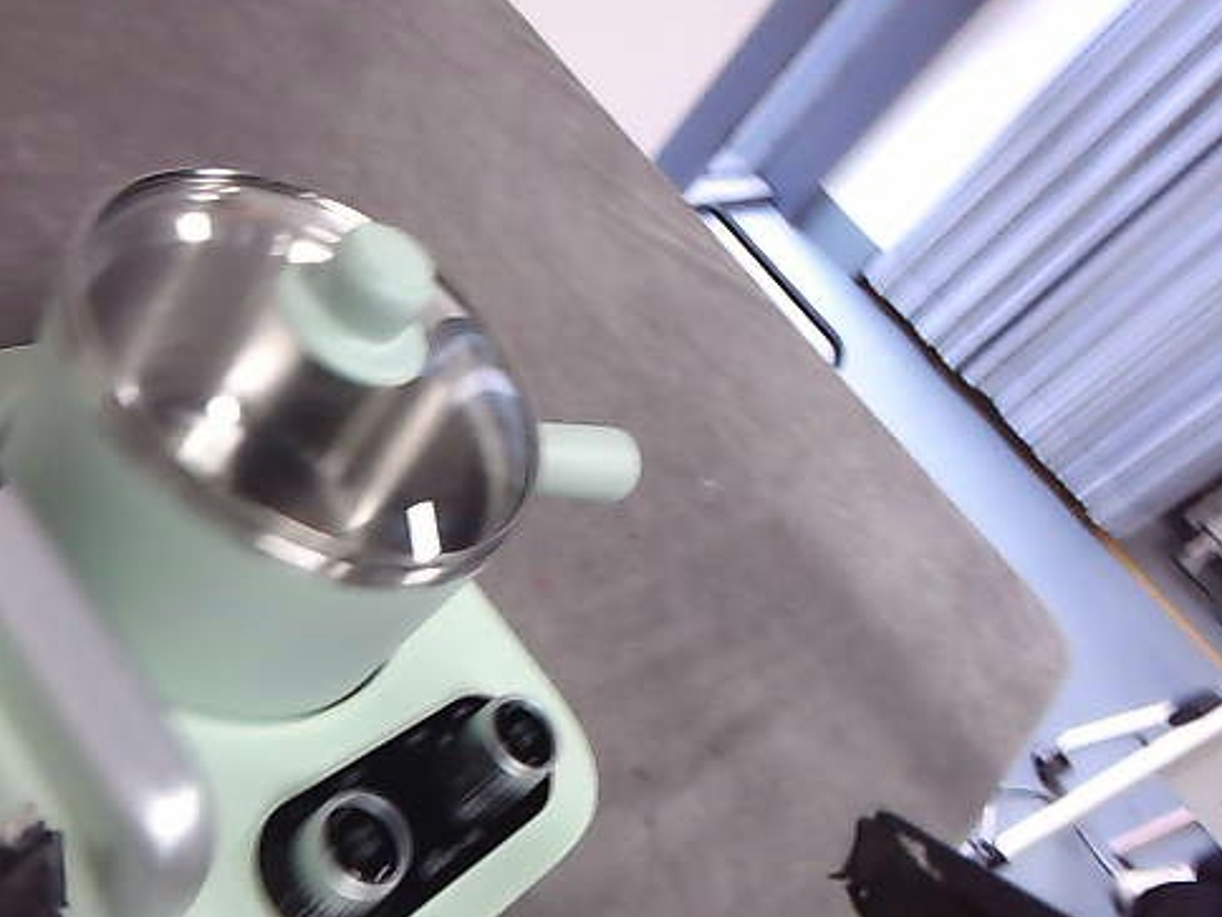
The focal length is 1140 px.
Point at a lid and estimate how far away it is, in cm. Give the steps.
Location: (291, 380)
Edges: (130, 185), (467, 575)
Apparent size = √((467 - 130)² + (575 - 185)²) = 515 px
Physical size ≈ 15.8 cm
Depth = focal length × physical size / apparent size = 1140 × 15.8 / 515 = 35.0 cm
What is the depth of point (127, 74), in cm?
64.5
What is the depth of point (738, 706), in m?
0.609
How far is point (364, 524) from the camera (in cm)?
34.3
